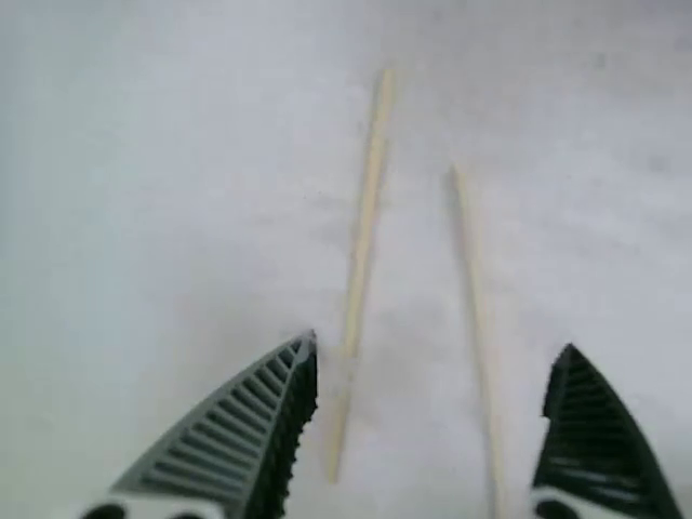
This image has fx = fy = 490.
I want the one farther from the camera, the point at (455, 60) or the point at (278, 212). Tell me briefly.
The farther one is the point at (278, 212).

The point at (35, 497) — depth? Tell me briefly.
13.3 inches or so.

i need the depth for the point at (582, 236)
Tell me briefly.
I'd say 7.1 inches.

